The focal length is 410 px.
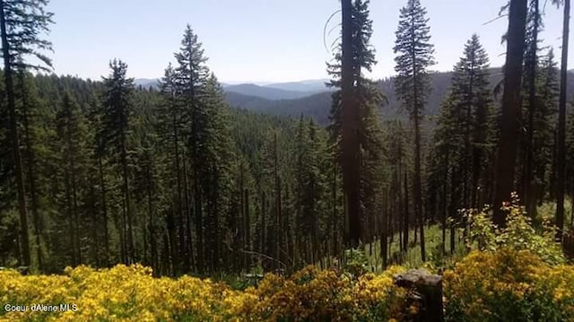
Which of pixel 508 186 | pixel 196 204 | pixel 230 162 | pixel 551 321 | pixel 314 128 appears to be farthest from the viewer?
pixel 314 128

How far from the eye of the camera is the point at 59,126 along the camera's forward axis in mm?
27781

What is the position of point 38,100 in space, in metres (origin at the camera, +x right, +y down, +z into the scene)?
(-14.17, -3.47, 23.19)

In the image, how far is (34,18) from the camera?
50.9 feet

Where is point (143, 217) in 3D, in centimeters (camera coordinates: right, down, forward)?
(-1723, 681, 4906)

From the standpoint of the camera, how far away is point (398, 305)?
4398mm

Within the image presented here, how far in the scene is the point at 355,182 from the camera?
356 inches

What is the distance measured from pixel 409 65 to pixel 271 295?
20467 millimetres

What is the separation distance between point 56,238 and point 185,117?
2069cm

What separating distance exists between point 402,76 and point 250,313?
69.2 ft

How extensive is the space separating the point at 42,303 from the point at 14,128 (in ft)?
44.7

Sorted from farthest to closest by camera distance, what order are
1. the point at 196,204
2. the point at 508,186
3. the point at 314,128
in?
1. the point at 314,128
2. the point at 196,204
3. the point at 508,186

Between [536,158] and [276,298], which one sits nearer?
[276,298]

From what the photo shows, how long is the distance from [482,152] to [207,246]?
2156 centimetres

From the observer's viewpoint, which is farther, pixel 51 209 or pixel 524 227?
pixel 51 209

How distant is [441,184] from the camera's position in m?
42.2

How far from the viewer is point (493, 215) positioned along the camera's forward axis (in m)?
9.09

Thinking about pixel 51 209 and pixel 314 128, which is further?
pixel 314 128

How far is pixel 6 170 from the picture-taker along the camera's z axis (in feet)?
75.0

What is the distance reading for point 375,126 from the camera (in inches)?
987

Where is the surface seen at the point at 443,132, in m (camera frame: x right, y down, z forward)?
(11.13, -2.04, 28.97)

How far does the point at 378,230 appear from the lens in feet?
165

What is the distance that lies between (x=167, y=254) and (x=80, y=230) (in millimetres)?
14393
